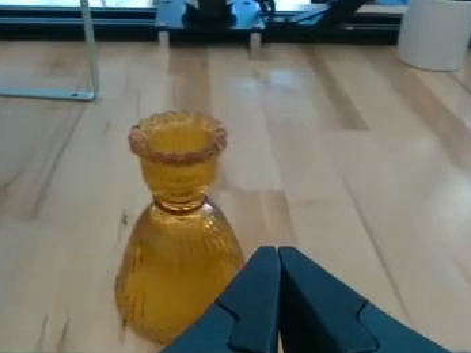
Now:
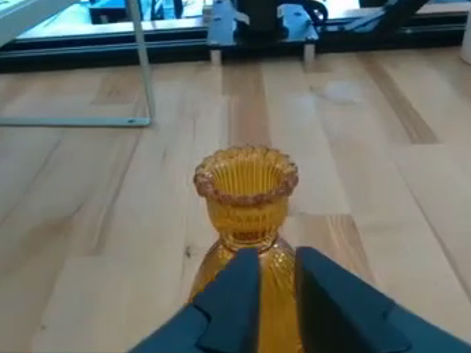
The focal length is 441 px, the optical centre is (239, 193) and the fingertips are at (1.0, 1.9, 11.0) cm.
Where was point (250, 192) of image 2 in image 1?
[180, 150]
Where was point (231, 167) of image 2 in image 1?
[165, 127]
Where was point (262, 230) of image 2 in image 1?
[192, 189]
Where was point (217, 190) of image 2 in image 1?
[150, 148]
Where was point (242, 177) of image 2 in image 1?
[174, 136]
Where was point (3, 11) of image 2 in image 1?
out of view
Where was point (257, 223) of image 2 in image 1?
[187, 183]
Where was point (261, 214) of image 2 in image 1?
[191, 173]
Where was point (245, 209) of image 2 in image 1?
[175, 167]
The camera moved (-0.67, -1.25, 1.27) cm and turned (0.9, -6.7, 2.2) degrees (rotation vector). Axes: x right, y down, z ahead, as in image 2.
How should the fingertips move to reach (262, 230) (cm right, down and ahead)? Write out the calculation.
Same point in image 1: (192, 189)
Lens distortion: small
Corrected for the turn = (192, 189) rotated by (-0.9, 6.7, -2.2) degrees = (244, 197)
Disparity in y = 197 - 230 = -33 px
Pixels from centre = 197 - 193 = 4 px
Depth = (focal length * move down - pixels from centre * move ahead) / disparity = (441 * (-1.25) - 4 * 1.27) / (-33) = (-551.25 - 5.08) / (-33) = -556.33 / (-33) = 16.9 cm
Right of the camera = (x - centre x) * depth / focal length = (262 - 239) * 16.9 / 441 = 0.9 cm
Down from the camera = (y - centre y) * depth / focal length = (230 - 193) * 16.9 / 441 = 1.4 cm
Offset = (right, down, depth) - fingertips = (0.9, 1.4, 16.9) - (1.0, 1.9, 11.0) = (-0.1, -0.5, 5.9) cm
Between the fingers? no
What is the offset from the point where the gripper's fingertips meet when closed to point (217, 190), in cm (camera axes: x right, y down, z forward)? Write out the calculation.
Same point in image 1: (150, 148)
Lens distortion: small
Corrected for the turn = (150, 148) rotated by (-0.9, 6.7, -2.2) degrees = (201, 158)
Disparity in y = 158 - 190 = -32 px
Pixels from centre = 158 - 193 = -35 px
Depth = (focal length * move down - pixels from centre * move ahead) / disparity = (441 * (-1.25) - (-35) * 1.27) / (-32) = (-551.25 - (-44.45)) / (-32) = -506.8 / (-32) = 15.8 cm
Right of the camera = (x - centre x) * depth / focal length = (217 - 239) * 15.8 / 441 = -0.8 cm
Down from the camera = (y - centre y) * depth / focal length = (190 - 193) * 15.8 / 441 = -0.1 cm
Offset = (right, down, depth) - fingertips = (-0.8, -0.1, 15.8) - (1.0, 1.9, 11.0) = (-1.8, -2.0, 4.8) cm
Between the fingers? no
